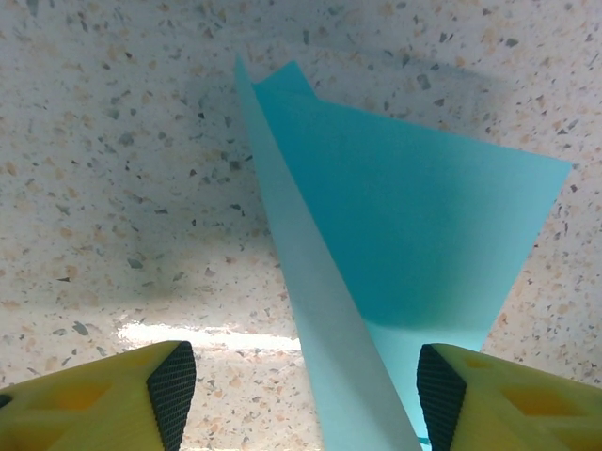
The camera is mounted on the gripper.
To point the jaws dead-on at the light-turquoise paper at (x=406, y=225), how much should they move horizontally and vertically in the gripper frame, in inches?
right: 1.2in, up: 0.9in
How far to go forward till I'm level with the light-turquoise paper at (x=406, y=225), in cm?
3.0cm
